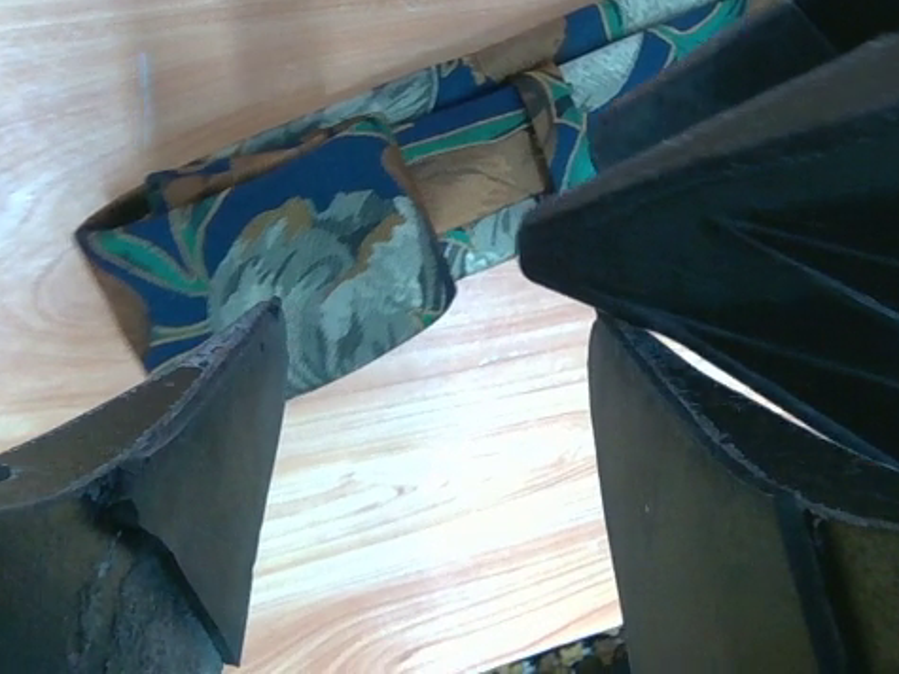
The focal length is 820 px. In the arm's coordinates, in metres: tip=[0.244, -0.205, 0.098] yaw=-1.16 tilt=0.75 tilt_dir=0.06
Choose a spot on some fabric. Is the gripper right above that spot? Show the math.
Fabric: pixel (368, 201)
Where the gripper would land: (388, 274)
Offset right in the image: about -0.005 m
Offset up in the image: about 0.016 m
Image right, in the arm's axes = (cos(yaw), sin(yaw)) = (cos(-1.16), sin(-1.16)) = (0.399, -0.917)
Image up, in the arm's axes = (-sin(yaw), cos(yaw)) = (0.917, 0.399)
Move = offset right * image right + offset up * image up = -0.005 * (0.399, -0.917) + 0.016 * (0.917, 0.399) = (0.013, 0.011) m
Target = tip + move = (0.244, -0.205) + (0.013, 0.011) = (0.257, -0.194) m
Length of the move = sqrt(0.013^2 + 0.011^2) = 0.017 m
Lined up (within 0.02 m)? 0.017 < 0.02, so yes
